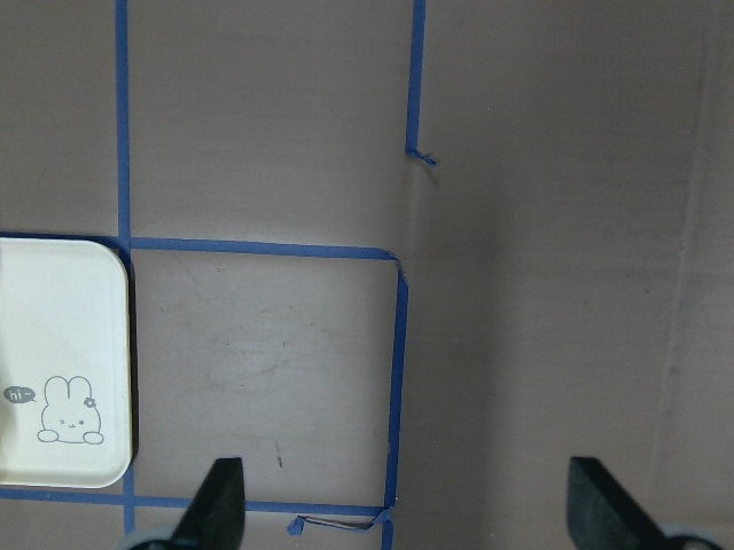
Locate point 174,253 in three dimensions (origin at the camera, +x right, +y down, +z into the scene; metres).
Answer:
(-0.168, -0.020, 0.458)

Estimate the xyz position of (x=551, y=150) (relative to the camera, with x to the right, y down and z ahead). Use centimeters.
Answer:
(15.2, -10.6, 44.5)

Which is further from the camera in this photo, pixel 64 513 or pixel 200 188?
pixel 64 513

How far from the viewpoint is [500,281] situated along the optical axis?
462 mm

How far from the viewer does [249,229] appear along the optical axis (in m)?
0.455

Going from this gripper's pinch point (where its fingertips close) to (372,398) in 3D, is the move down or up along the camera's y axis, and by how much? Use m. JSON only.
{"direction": "down", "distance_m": 0.051}

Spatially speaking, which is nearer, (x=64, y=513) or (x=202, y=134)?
(x=202, y=134)

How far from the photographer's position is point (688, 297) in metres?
0.464

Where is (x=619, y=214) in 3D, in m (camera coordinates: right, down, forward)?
(0.213, -0.053, 0.453)

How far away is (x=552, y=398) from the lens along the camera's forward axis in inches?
18.79

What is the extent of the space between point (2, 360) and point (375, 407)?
0.334m

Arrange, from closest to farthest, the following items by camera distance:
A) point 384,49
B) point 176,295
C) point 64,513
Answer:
point 384,49 < point 176,295 < point 64,513

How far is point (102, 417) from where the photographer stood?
478 mm

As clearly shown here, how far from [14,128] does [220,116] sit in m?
0.173

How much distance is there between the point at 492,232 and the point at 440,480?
232mm

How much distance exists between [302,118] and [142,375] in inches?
10.44

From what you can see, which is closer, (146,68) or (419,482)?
(146,68)

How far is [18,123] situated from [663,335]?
22.86 inches

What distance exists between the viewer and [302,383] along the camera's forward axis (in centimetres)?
47.5

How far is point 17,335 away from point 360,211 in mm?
321

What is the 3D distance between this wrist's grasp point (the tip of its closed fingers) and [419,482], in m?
0.356

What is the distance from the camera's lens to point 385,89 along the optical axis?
438 millimetres

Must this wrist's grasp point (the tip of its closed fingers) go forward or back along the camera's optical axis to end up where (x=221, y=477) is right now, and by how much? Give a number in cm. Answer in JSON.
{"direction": "back", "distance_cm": 2.8}

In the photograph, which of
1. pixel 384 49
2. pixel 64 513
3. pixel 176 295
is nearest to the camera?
pixel 384 49

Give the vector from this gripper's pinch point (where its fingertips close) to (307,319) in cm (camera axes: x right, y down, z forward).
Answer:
(-6.7, -2.1, 30.6)

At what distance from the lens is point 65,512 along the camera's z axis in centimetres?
49.2

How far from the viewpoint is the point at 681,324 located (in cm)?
46.8
